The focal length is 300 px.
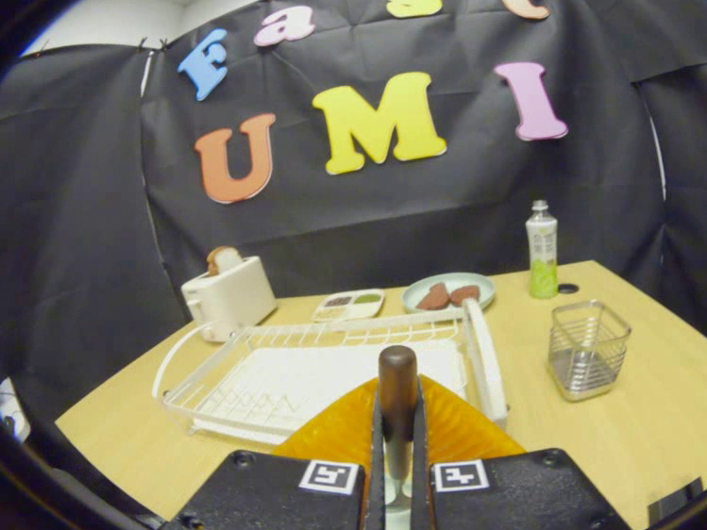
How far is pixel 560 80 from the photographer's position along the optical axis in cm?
58.8

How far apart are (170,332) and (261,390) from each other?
87.3cm

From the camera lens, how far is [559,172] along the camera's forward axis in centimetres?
68.8

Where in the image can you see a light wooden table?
[665, 405]

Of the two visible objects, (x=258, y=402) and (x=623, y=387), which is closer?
(x=623, y=387)

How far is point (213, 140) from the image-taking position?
88.0cm

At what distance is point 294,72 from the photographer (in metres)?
0.78

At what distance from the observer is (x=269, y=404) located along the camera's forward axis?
35.2 cm

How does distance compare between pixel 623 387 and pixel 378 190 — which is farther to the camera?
pixel 378 190

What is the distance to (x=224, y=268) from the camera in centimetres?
66.3

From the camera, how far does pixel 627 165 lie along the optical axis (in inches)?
23.33

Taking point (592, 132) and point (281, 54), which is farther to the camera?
point (281, 54)

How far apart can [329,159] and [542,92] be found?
27.01 inches

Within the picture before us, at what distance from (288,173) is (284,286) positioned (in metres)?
0.40

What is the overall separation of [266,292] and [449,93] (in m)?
0.81

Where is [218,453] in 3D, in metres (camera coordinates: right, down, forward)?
(-0.181, 0.264, 0.275)

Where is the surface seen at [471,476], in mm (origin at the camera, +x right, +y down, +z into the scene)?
(27, 63, 55)

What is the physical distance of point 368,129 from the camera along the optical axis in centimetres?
79.6
